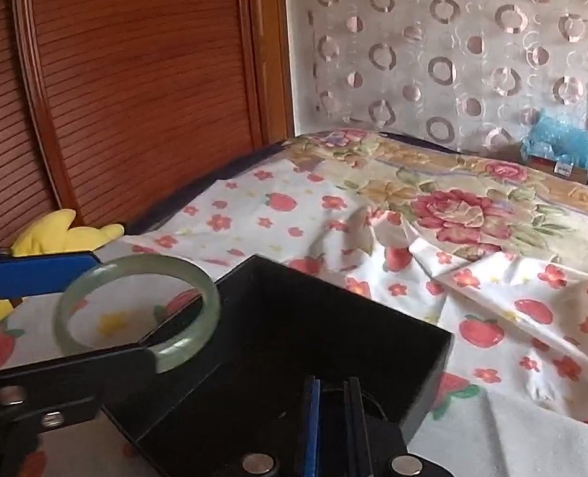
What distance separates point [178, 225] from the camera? About 79 cm.
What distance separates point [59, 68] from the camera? About 68 cm.
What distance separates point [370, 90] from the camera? About 197 cm.
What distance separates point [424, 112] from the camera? About 186 cm.
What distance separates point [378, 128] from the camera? About 207 cm.
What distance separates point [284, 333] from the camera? About 23 cm.
